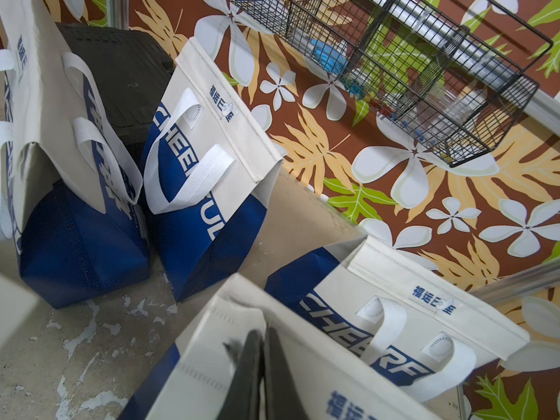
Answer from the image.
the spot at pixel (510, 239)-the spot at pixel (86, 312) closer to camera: the spot at pixel (86, 312)
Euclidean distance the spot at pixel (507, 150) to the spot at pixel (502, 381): 17 inches
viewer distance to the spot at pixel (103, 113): 10 inches
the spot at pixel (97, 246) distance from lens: 9 inches
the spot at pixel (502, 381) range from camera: 21 inches
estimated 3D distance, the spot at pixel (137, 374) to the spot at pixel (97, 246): 6 inches
